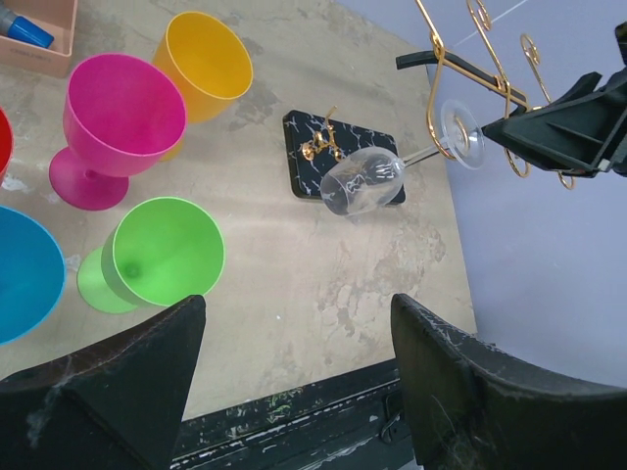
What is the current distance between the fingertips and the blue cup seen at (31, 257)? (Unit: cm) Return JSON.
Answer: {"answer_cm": 21.5}
